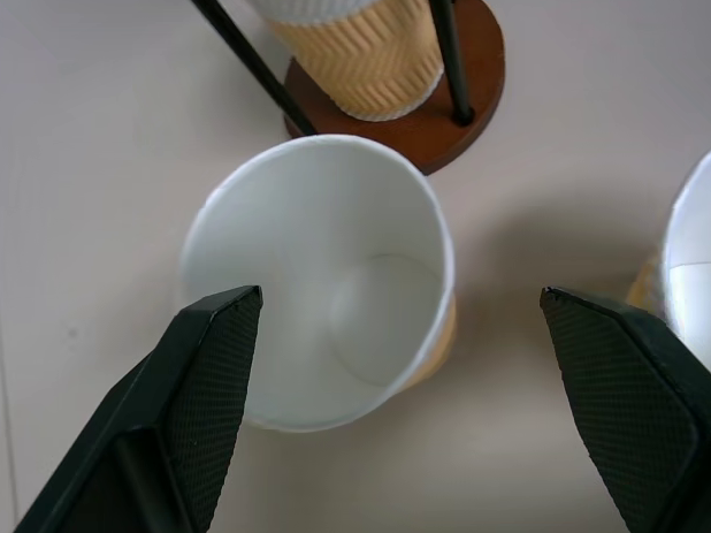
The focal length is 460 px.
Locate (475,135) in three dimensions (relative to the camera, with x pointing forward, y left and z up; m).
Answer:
(0.198, -0.053, 0.058)

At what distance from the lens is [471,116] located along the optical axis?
0.193 m

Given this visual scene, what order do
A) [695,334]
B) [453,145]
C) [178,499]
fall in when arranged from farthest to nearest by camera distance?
[453,145]
[695,334]
[178,499]

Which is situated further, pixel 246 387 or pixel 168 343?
pixel 246 387

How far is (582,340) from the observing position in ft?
0.282

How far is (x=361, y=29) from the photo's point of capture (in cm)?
14.8

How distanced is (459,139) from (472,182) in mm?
19

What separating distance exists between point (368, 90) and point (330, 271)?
0.075m

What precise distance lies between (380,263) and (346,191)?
0.182 feet

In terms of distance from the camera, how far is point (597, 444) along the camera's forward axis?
8.1 centimetres

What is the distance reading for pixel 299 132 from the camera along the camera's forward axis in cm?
22.2

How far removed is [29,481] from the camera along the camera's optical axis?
0.240 metres

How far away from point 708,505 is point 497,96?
174 millimetres

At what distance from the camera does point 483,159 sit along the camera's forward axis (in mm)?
197

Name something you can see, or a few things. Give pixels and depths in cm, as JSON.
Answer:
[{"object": "tan-walled white paper cup", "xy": [329, 298], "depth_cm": 19.3}]

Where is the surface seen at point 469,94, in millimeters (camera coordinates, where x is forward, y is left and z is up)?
(198, -51, 76)

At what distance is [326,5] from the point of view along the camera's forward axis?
13.6 centimetres

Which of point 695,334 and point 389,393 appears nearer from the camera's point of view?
point 389,393
